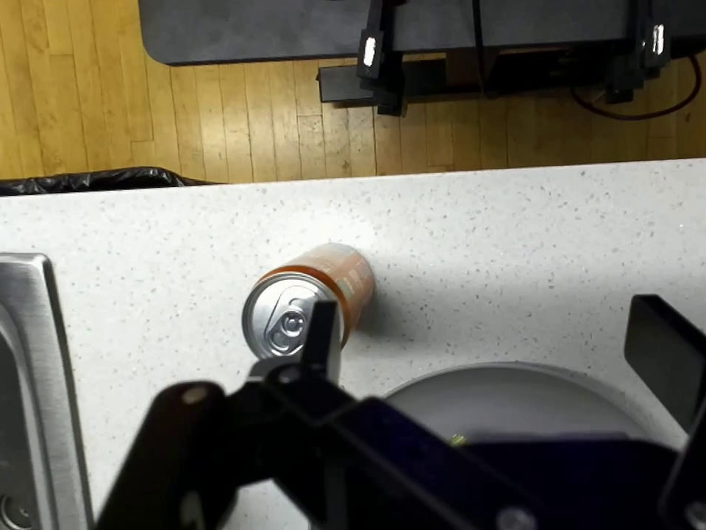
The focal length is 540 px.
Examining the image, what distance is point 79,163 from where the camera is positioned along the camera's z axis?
1347 millimetres

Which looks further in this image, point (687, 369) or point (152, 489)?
point (687, 369)

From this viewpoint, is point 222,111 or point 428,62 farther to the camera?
point 222,111

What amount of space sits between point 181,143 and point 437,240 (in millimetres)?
1077

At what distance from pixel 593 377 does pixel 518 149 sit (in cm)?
89.2

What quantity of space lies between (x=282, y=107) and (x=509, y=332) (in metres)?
1.002

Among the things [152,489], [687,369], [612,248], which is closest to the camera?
[152,489]

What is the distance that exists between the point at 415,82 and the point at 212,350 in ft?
2.705

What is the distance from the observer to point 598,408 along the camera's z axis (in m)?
0.348

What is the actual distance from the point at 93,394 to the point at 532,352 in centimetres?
32.8

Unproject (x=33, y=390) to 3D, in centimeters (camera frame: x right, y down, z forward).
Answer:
(-24.6, 9.7, 43.1)

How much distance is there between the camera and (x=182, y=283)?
395 mm

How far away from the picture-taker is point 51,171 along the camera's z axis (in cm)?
136.3

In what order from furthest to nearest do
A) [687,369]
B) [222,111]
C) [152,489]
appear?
[222,111] → [687,369] → [152,489]

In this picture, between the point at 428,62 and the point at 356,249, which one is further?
the point at 428,62

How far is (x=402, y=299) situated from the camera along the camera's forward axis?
36.9cm

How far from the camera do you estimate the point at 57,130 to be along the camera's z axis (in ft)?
4.403

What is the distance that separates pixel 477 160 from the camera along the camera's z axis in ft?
3.863

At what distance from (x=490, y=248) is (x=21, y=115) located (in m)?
1.388

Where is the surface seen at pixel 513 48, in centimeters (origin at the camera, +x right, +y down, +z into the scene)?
(12.6, -16.9, 41.1)

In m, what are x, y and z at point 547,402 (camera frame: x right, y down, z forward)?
(0.132, 0.093, 0.357)

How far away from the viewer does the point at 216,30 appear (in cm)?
43.8

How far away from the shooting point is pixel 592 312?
34.8 centimetres
